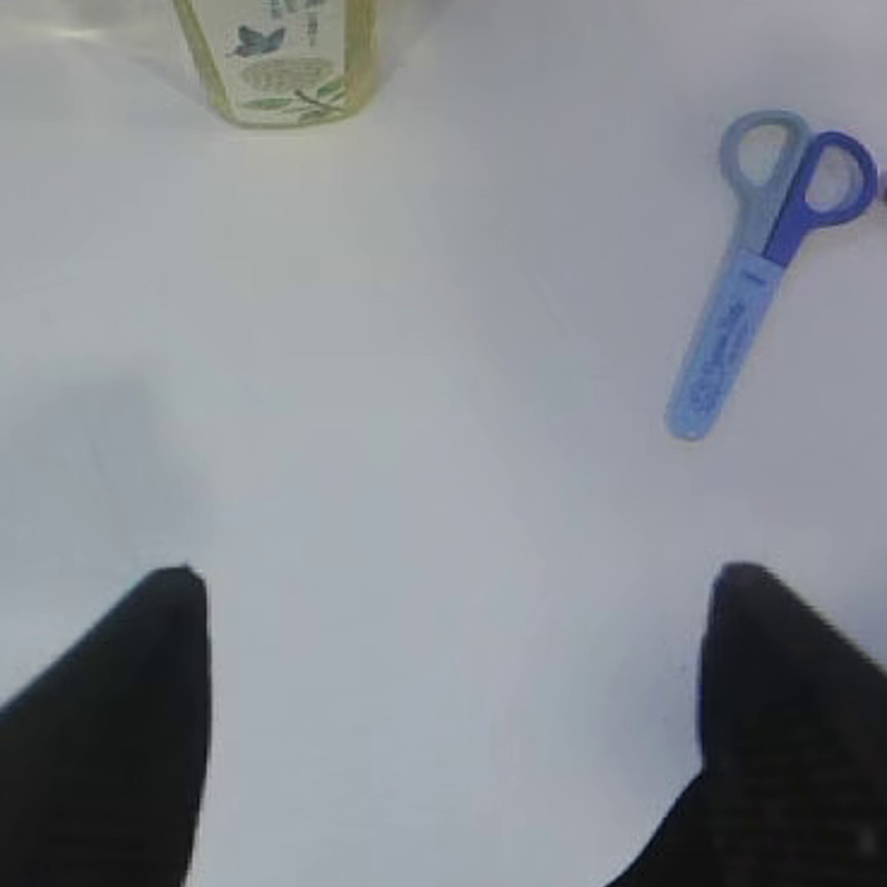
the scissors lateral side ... Right.
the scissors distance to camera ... 41.0 centimeters.
